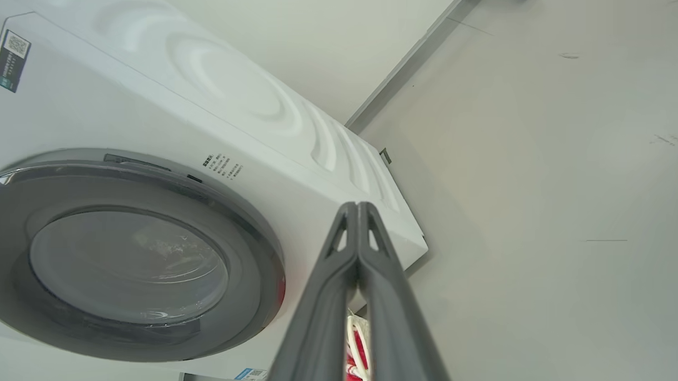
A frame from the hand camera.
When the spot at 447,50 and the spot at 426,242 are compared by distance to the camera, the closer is the spot at 426,242.
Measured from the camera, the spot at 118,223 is 44 cm away.
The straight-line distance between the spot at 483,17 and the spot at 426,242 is 63 cm.
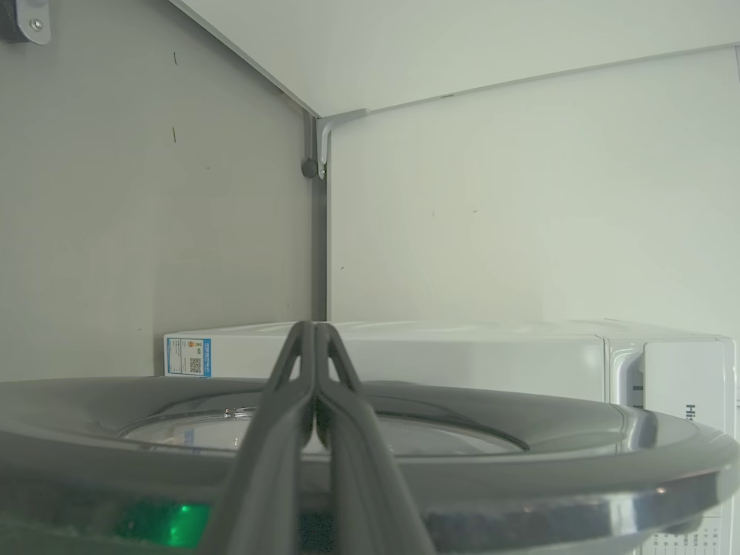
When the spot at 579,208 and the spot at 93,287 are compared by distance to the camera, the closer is the spot at 93,287.
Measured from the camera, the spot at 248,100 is 92 cm away.
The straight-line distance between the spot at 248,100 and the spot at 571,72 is 72 cm.
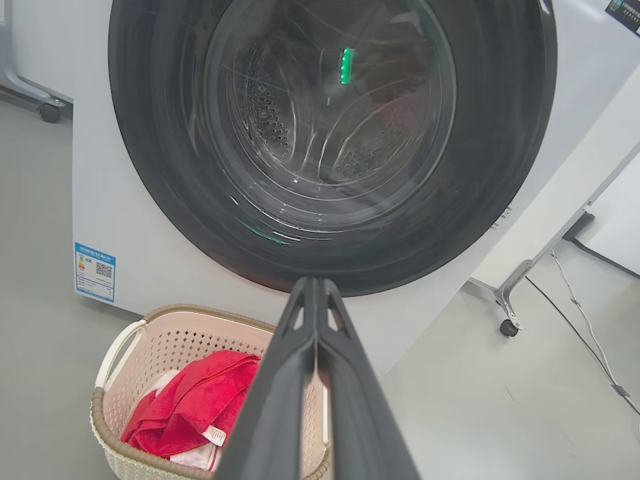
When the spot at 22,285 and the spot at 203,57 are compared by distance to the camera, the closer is the spot at 203,57.
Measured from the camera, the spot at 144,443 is 37 cm away.
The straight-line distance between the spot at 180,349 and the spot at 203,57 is 39 cm.
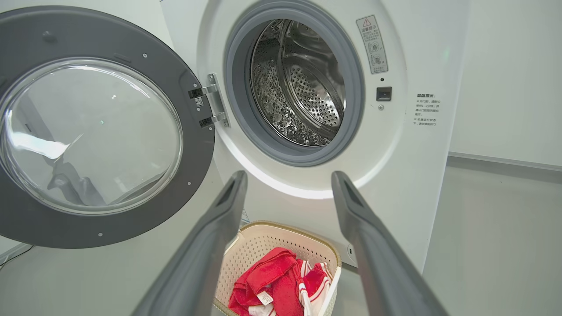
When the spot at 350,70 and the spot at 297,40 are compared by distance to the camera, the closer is the spot at 350,70.
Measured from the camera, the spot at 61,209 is 33 cm away.
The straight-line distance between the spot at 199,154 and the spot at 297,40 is 45 cm.
